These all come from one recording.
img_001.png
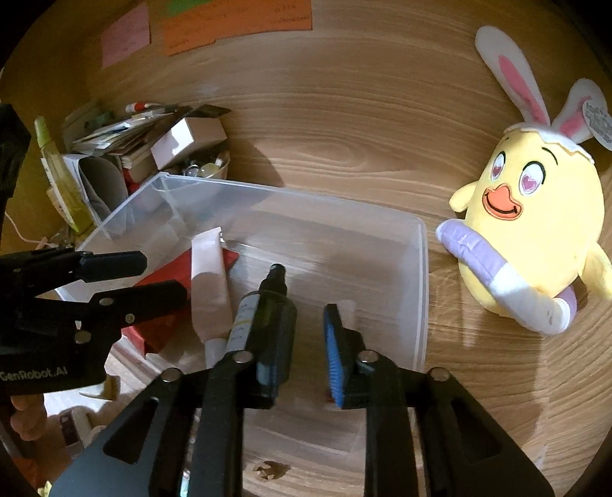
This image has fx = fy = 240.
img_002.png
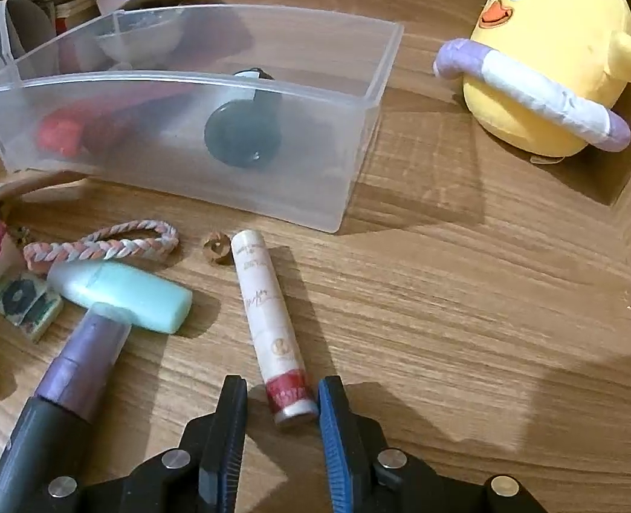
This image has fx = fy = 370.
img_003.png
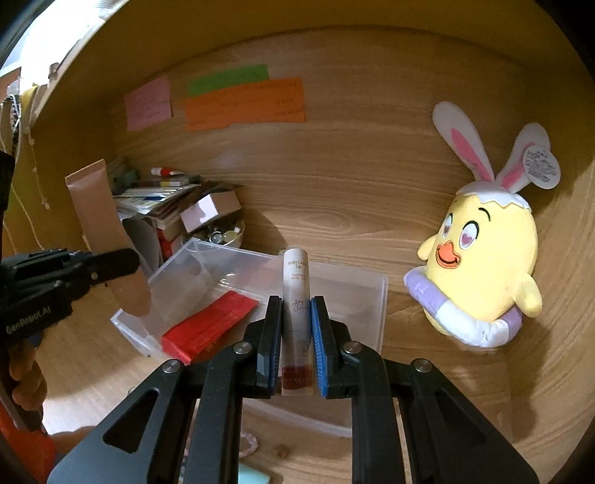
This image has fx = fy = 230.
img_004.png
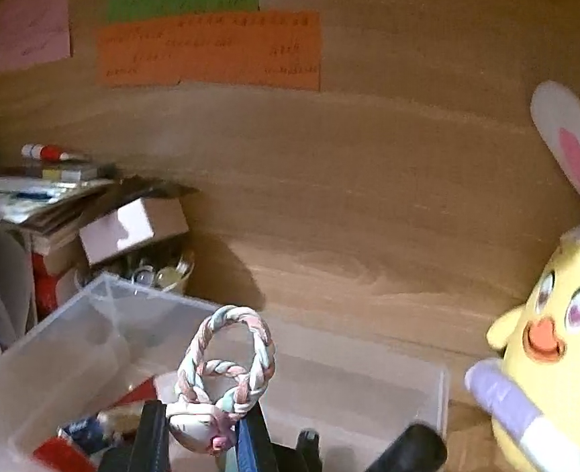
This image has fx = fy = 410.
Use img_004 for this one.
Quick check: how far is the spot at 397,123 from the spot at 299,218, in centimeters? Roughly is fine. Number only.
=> 12
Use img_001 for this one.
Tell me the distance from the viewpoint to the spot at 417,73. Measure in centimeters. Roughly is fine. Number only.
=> 16
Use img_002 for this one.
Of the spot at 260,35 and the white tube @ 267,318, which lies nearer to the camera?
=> white tube @ 267,318
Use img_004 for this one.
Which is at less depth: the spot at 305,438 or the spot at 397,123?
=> spot at 305,438
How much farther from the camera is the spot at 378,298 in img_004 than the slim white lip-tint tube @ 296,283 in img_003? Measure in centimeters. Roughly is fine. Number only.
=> 25
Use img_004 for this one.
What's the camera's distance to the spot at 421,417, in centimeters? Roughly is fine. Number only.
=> 24
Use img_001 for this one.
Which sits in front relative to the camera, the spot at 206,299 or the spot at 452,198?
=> spot at 206,299
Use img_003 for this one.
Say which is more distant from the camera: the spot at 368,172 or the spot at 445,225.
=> spot at 368,172
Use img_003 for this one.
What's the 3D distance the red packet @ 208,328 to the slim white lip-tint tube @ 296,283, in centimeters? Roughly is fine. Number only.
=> 17
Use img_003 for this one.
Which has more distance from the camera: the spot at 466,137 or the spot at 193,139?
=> spot at 193,139
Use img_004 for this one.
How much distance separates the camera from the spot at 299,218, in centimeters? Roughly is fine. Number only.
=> 36
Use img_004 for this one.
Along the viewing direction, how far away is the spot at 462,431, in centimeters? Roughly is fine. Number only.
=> 28
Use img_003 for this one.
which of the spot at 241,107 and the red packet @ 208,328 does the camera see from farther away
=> spot at 241,107
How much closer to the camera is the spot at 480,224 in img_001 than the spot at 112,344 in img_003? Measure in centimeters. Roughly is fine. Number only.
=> 8
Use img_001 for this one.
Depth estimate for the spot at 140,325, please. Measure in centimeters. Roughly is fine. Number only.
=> 14
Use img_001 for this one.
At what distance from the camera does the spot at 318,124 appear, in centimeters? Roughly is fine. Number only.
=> 24
